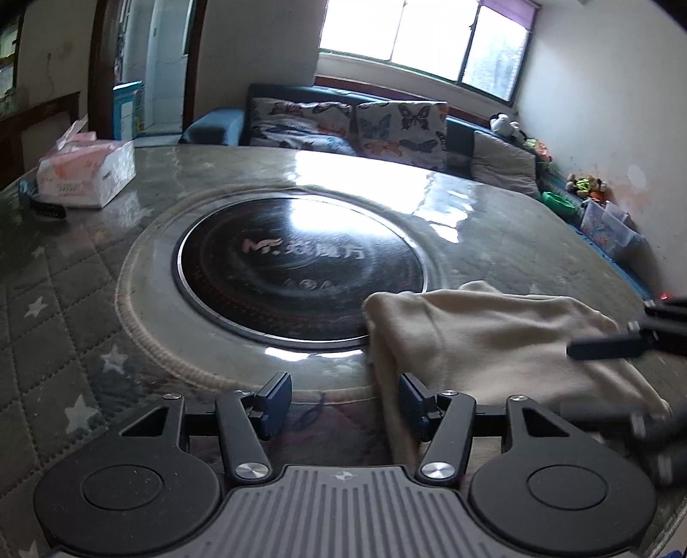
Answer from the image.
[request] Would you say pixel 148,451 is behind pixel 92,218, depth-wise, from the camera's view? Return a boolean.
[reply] false
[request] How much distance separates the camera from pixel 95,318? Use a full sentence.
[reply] Seen from the camera, pixel 95,318 lies at a depth of 7 in.
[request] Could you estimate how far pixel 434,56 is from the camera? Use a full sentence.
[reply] As far as I can tell, pixel 434,56 is 84 in from the camera.
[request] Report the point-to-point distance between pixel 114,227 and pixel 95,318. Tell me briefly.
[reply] Pixel 114,227 and pixel 95,318 are 5 in apart.
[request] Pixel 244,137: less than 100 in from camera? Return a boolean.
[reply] true
